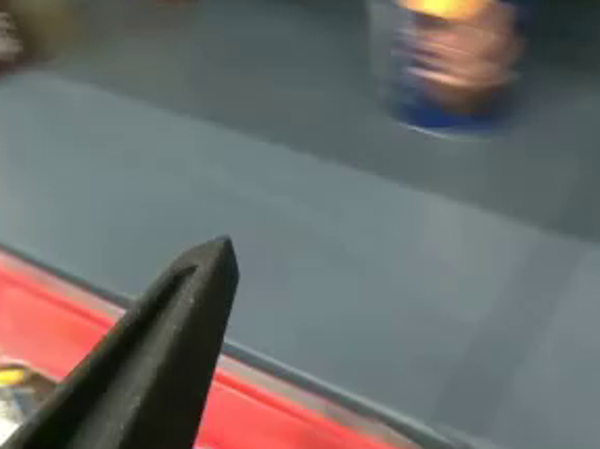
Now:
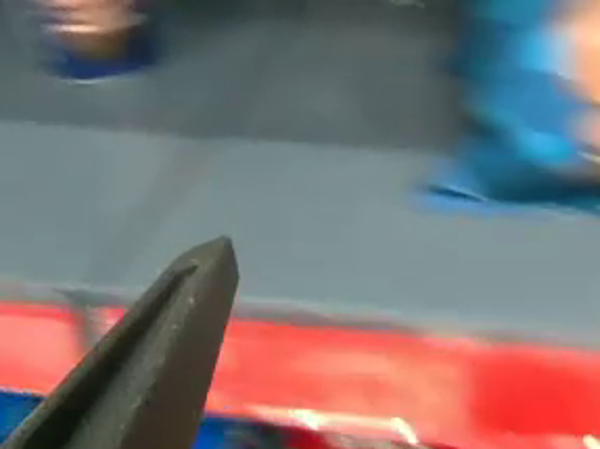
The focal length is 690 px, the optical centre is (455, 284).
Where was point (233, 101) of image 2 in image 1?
[595, 188]
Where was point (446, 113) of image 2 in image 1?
out of view
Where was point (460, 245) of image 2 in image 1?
out of view
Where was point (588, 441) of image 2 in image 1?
out of view
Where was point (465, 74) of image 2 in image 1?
out of view
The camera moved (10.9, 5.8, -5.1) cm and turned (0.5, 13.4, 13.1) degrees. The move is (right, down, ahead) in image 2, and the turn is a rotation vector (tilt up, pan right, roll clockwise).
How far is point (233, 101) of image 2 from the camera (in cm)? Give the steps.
Match in image 1: (595, 188)
Lens distortion: small
Without the rotation = (595, 188) rotated by (-0.5, -13.4, -13.1) degrees = (409, 185)
Parallax in x = 409 − 233 = 176 px
Pixels from centre = 409 − 455 = -46 px
Depth = (focal length × move right − pixels from centre × move ahead) ÷ parallax = (690 × 10.9 − (-46) × (-5.1)) ÷ 176 = (7521 − 234.6) ÷ 176 = 7286.4 ÷ 176 = 41.4 cm
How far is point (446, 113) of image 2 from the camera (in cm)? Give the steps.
Match in image 1: out of view, so can't triangulate
Depth by eye ≈ 40.2 cm
